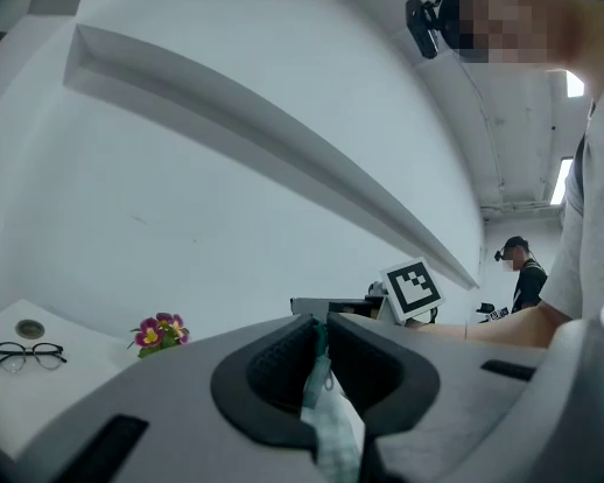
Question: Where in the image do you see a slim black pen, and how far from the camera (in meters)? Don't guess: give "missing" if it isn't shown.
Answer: missing

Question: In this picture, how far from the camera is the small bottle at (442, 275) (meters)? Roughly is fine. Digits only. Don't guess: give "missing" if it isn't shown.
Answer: missing

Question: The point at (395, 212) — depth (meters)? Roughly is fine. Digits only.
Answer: 0.90

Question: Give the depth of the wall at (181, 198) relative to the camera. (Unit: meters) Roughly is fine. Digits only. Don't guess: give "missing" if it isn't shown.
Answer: 0.47

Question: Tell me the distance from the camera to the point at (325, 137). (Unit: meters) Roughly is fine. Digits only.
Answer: 0.53

